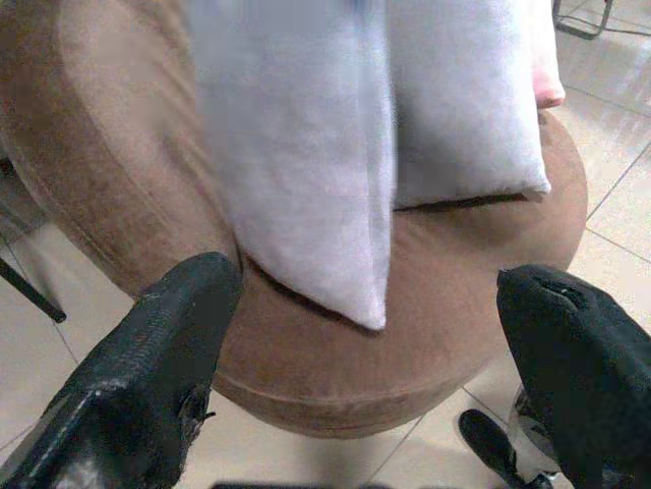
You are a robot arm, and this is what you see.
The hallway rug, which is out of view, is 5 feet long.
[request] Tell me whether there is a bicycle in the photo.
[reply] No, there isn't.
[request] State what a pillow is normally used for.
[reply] Resting the head or back on.
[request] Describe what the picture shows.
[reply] Two black gripper fingers are in front of a rounded brown seat with light-coloured pillows on it, standing on a pale tiled floor.
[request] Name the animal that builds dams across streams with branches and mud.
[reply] The beaver
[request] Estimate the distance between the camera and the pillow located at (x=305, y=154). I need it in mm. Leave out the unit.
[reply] 353
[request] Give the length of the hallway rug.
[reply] 5 feet
